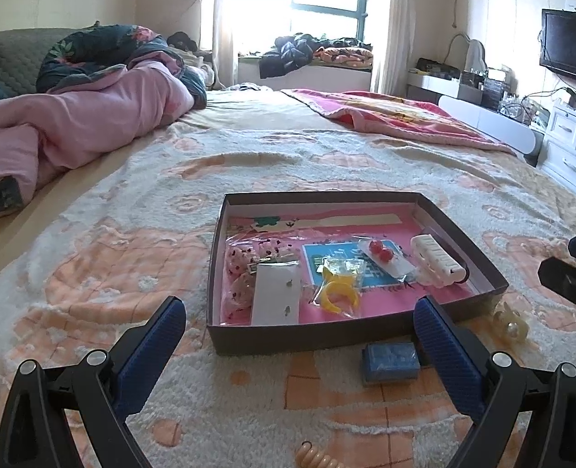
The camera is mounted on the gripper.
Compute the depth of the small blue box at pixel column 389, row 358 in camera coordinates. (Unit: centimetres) 19.2 cm
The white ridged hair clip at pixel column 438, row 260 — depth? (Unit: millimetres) 270 mm
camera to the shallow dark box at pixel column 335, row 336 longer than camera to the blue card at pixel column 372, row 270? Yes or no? no
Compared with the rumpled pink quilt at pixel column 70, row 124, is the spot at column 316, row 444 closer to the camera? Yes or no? yes
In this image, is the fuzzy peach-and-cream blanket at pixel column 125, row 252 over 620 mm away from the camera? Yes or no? no
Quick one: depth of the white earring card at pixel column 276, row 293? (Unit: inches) 9.6 in
